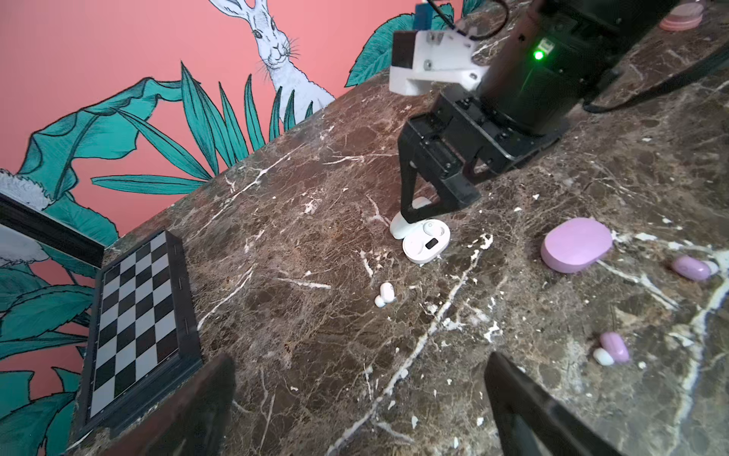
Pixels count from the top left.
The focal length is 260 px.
If a lidar swept both from the same distance, which of the checkered board located at (142, 317) or the white charging case located at (426, 241) would it hit with fewer beams?
Answer:
The white charging case
Which should you avoid if you want the larger object, the white charging case located at (426, 241) or the checkered board located at (142, 317)?
Answer:
The white charging case
